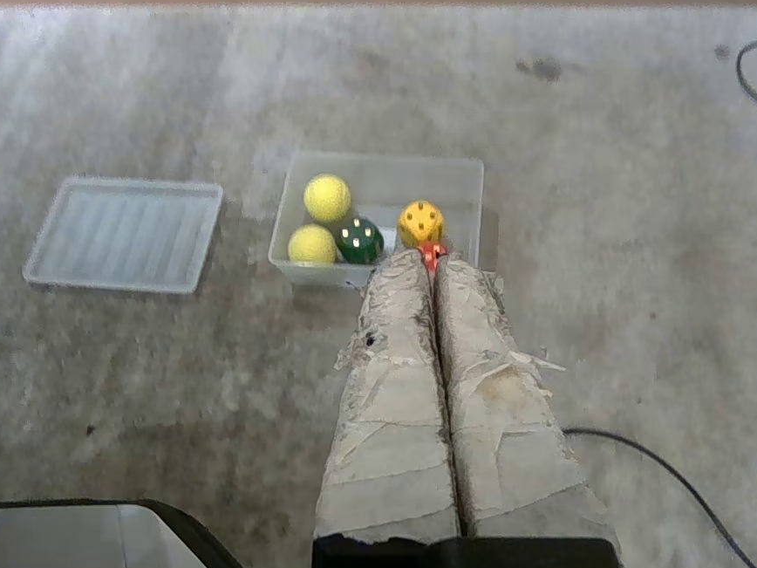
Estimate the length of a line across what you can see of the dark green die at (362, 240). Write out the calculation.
Physical size: about 5.7 cm
Edges: (340, 251), (379, 232)
Size in pixels = sqrt((379 - 340)^2 + (251 - 232)^2) = 43 px
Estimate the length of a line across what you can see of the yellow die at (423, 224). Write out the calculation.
Physical size: about 5.9 cm
Edges: (398, 224), (443, 224)
Size in pixels = 443 - 398 = 45 px
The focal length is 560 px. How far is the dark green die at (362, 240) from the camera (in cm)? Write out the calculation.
Depth = focal length * physical size / size in pixels = 560 * 5.7 / 43 = 74.2 cm
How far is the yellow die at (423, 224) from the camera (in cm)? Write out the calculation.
Depth = focal length * physical size / size in pixels = 560 * 5.9 / 45 = 73.4 cm
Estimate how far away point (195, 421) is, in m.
0.705
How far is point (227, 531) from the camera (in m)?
0.647
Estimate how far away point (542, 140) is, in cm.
84.3
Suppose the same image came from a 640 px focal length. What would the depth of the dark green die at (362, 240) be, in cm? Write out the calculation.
Depth = focal length * physical size / size in pixels = 640 * 5.7 / 43 = 84.8 cm
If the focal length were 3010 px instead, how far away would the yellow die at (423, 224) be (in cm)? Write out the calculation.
Depth = focal length * physical size / size in pixels = 3010 * 5.9 / 45 = 394.6 cm
